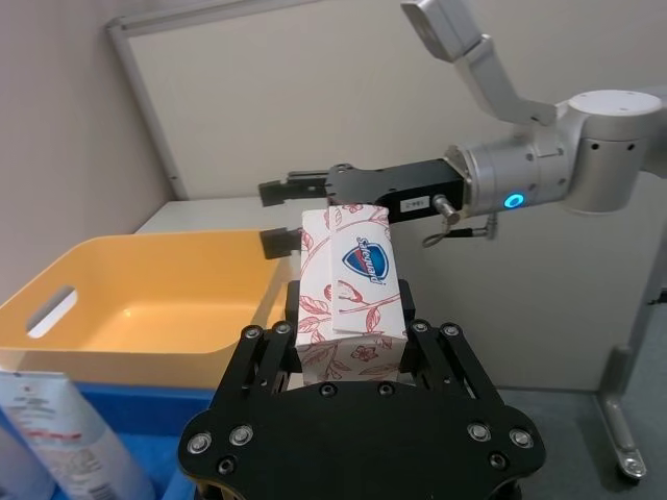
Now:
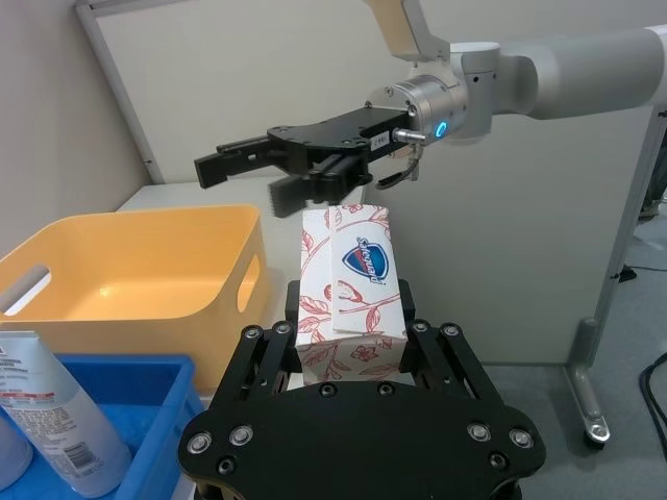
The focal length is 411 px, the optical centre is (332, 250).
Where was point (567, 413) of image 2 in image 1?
[598, 443]
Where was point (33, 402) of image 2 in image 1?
[59, 443]
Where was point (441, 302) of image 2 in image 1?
[466, 324]
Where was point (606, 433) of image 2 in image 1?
[641, 469]
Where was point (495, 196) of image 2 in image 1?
[526, 218]
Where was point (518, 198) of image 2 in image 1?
[550, 220]
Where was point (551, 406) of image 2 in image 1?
[581, 436]
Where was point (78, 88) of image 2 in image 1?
[108, 105]
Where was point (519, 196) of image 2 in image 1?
[551, 218]
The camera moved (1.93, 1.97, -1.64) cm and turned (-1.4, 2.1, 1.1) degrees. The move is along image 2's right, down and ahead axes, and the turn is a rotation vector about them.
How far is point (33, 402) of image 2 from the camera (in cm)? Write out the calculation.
Match in image 1: (59, 443)
Lens distortion: small
Without the rotation = (59, 443) rotated by (1.4, -2.1, -1.1) degrees = (44, 441)
Parallax in y = 441 - 402 = 39 px
Pixels from centre = 441 - 250 = 191 px
Depth = (focal length * move down - pixels from centre * move ahead) / parallax = (411 * 1.97 - 191 * (-1.64)) / 39 = (809.67 - (-313.24)) / 39 = 1122.91 / 39 = 28.8 cm
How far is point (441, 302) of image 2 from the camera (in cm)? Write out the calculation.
Match in image 1: (466, 324)
Lens distortion: small
Without the rotation = (466, 324) rotated by (1.4, -2.1, -1.1) degrees = (450, 311)
Parallax in x = 450 - 441 = 9 px, too small to triangulate
Depth ≈ 103.4 cm
